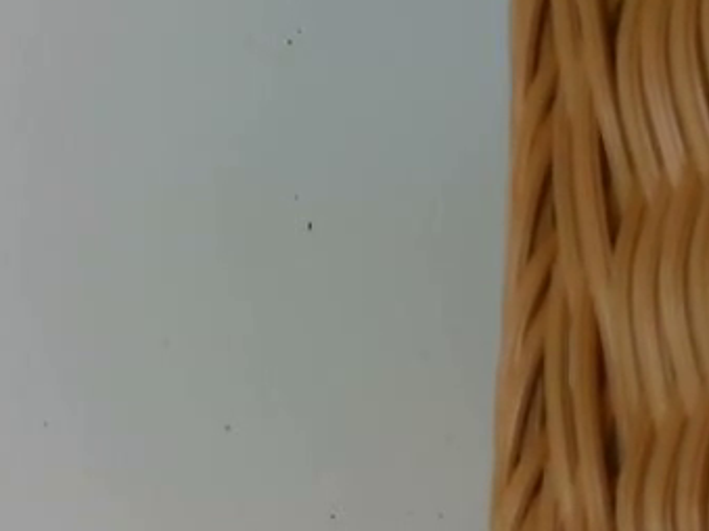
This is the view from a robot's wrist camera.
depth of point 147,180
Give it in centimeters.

25.3 cm

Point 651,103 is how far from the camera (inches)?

5.2 in

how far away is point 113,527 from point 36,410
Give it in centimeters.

2.6 cm

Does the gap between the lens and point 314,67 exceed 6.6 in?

Yes

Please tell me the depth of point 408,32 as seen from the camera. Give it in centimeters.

28.2 cm

